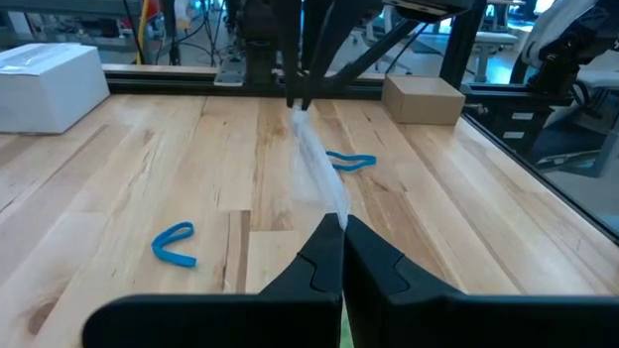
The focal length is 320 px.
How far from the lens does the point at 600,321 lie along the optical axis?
3.5cm

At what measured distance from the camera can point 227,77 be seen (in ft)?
1.996

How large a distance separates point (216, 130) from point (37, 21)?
3062 mm

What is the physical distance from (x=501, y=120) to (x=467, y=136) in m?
0.218

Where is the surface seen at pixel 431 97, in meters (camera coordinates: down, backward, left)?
(-0.123, -0.515, -0.196)

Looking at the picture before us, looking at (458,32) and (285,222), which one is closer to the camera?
(285,222)

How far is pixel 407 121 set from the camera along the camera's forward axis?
0.532 m

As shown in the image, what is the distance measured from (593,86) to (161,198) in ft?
3.980

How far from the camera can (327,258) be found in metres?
0.073

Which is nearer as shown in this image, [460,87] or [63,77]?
[63,77]

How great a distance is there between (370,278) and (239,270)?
0.709ft

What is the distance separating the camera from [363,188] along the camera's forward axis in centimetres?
37.2

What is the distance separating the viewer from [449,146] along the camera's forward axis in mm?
477

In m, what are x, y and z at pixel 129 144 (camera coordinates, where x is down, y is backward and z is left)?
(-0.039, -0.422, 0.237)

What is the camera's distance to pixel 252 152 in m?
0.426

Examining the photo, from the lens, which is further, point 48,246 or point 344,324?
point 48,246

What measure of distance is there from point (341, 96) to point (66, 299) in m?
0.507

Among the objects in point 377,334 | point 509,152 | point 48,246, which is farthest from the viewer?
point 509,152

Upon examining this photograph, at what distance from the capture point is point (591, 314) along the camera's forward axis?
0.035 m

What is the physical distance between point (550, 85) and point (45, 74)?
87.3 centimetres

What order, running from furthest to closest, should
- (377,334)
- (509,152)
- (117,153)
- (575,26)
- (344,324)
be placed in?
(575,26), (509,152), (117,153), (344,324), (377,334)

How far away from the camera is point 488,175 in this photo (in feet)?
1.352

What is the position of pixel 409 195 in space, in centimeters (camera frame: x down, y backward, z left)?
(2.5, -36.6, -11.4)
